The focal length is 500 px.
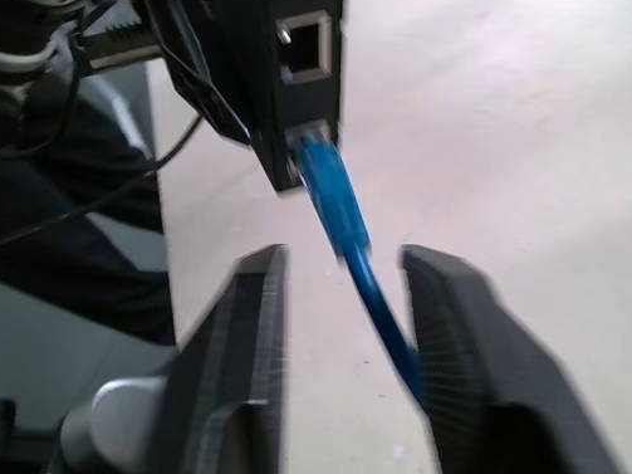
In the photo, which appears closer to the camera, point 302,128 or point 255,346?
point 255,346

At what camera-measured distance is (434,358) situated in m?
0.077

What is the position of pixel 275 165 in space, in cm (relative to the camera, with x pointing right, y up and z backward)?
(-1.0, 1.7, -11.9)

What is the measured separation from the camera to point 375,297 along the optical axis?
8.7 cm

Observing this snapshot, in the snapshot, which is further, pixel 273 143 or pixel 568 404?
pixel 273 143

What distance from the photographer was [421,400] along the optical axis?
83 millimetres

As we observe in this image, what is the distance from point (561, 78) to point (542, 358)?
0.238 metres

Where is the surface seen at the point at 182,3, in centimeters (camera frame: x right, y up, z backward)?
(-3.5, 6.1, -12.8)

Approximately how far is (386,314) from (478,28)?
280 millimetres

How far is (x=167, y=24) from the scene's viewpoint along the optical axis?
0.447 feet

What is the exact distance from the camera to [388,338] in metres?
0.088

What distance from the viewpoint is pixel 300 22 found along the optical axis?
9.9cm

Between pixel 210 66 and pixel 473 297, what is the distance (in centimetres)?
8.3

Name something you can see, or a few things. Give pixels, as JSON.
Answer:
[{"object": "blue Ethernet cable", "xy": [346, 226]}]

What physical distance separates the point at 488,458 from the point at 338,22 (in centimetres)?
8.5

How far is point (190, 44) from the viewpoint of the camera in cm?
12.4

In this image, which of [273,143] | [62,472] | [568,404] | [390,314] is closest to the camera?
[568,404]

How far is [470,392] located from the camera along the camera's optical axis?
65mm
